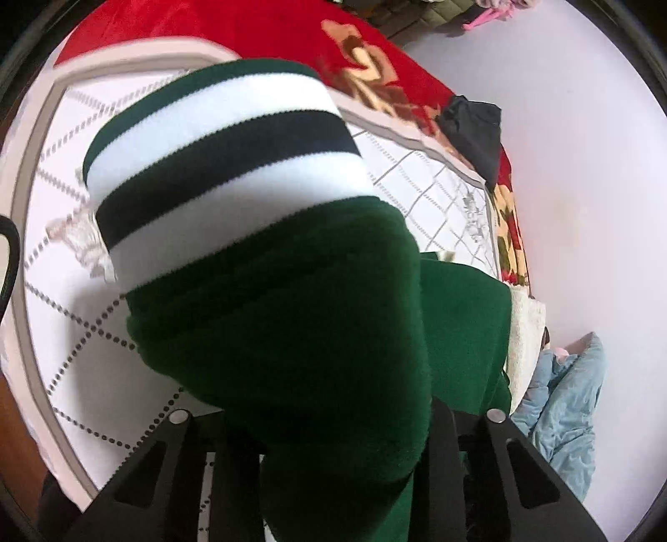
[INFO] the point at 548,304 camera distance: 89 cm
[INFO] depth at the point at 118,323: 10 cm
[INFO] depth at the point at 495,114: 49 cm
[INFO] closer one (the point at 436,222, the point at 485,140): The point at 436,222
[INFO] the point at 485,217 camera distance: 53 cm
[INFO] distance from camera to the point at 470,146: 48 cm
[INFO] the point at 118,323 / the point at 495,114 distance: 84 cm
